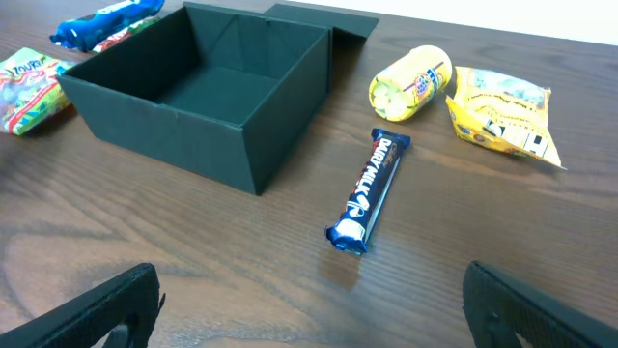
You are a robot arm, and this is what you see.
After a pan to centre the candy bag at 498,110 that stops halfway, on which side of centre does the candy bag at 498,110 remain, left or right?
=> right
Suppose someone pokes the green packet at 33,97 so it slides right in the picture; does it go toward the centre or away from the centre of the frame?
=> toward the centre
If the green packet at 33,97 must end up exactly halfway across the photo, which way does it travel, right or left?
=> right
